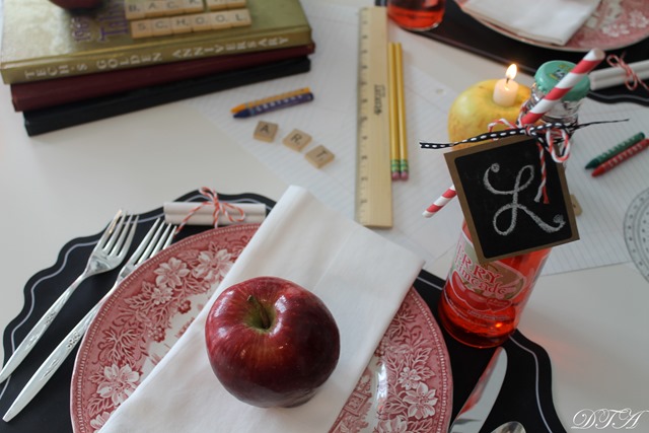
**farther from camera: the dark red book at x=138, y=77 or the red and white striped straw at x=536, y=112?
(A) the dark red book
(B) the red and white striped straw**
A

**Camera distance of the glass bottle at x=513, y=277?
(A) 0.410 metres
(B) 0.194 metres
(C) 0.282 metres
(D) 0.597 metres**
D

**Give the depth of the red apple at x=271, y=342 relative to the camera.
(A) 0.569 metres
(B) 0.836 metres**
A

